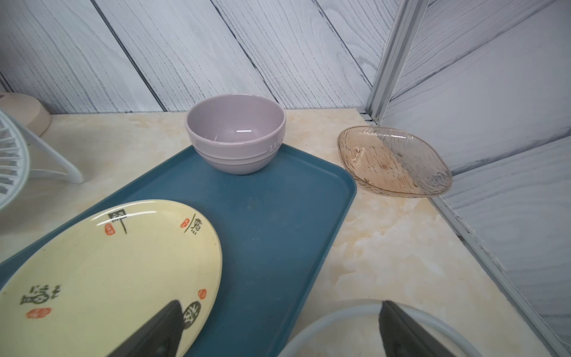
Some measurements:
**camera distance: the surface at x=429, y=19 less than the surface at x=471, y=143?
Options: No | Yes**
No

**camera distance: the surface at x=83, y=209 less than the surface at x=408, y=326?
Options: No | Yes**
No

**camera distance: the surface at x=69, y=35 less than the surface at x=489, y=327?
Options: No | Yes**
No

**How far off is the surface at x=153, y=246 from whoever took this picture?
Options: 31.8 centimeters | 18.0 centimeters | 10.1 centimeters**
18.0 centimeters

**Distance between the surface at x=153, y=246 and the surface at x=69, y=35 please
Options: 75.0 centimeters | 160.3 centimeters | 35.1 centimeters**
35.1 centimeters

